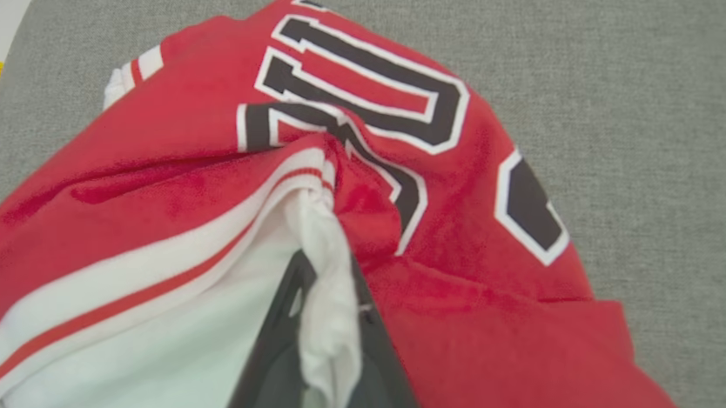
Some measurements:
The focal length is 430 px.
Measured from the camera, pixel (x=684, y=381) is 14.6 cm away.
Pixel (x=628, y=237) appears at a camera distance of 16.0 cm.
The distance between the lens and pixel (x=97, y=277) is 9.7 cm.
Pixel (x=610, y=35) sits 18.9 cm from the camera.
Pixel (x=549, y=162) is more remote from the camera than pixel (x=96, y=143) by 6.2 cm.
